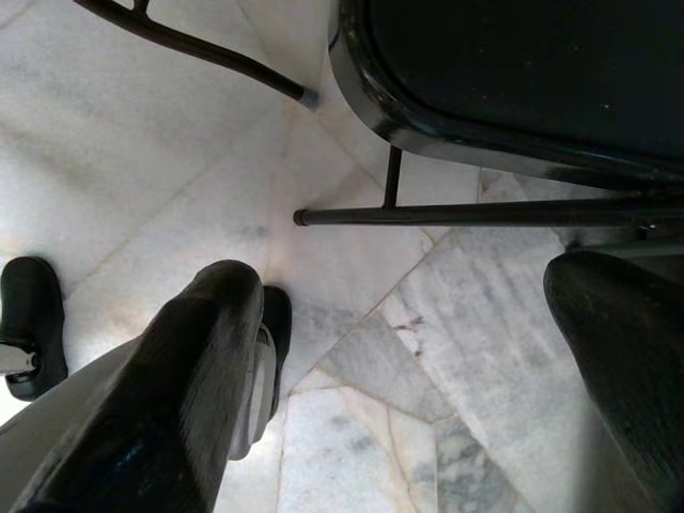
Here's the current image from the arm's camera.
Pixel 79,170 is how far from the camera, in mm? Around 599 millimeters
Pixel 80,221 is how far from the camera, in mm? Around 601 millimeters
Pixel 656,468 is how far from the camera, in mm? Around 72 millimeters
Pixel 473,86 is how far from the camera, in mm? Around 211 millimeters
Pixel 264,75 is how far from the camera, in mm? Around 546 millimeters
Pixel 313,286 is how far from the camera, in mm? Around 637 millimeters
